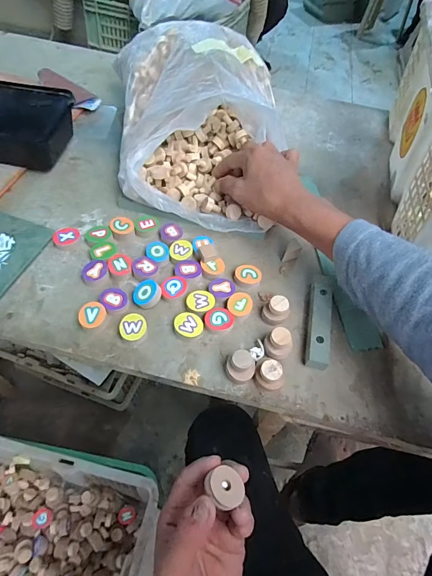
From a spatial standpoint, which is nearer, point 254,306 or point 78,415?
point 254,306

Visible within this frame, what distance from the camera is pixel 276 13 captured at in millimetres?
2283

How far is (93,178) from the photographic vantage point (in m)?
0.493

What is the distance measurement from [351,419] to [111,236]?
1.084ft

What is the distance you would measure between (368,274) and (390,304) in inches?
1.25

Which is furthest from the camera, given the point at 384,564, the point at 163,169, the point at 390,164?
the point at 384,564

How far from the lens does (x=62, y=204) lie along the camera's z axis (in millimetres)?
458

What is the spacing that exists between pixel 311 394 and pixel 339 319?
9.3 centimetres

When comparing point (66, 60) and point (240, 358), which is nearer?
point (240, 358)

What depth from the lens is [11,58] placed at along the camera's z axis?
0.663 metres

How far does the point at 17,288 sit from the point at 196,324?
0.204m

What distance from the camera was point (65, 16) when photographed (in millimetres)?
1447

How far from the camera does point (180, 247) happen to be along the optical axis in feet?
1.368

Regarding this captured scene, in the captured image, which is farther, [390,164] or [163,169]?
[390,164]

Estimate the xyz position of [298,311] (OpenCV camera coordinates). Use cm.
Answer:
(9.2, 2.7, 39.1)

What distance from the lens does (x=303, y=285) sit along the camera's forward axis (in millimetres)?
413

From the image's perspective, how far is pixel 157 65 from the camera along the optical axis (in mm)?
475

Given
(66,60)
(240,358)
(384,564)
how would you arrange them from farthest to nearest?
(384,564) > (66,60) > (240,358)

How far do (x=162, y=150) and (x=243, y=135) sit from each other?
0.364 ft

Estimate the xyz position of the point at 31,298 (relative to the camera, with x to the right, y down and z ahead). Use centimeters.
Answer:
(-19.9, 1.1, 37.5)

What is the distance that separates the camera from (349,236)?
0.324 meters

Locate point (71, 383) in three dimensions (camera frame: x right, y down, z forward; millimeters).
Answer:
(-351, 233, 845)

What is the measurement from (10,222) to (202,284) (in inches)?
9.63
